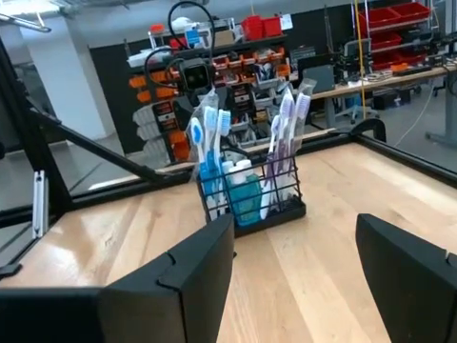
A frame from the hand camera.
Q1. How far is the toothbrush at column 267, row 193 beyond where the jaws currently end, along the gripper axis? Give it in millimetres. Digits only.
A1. 326

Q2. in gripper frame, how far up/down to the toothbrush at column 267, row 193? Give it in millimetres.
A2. down by 137

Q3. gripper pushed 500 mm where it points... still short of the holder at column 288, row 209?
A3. no

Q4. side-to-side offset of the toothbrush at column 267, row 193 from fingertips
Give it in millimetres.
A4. left by 9

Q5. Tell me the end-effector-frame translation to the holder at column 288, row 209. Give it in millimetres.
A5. right by 24; down by 168; forward by 336

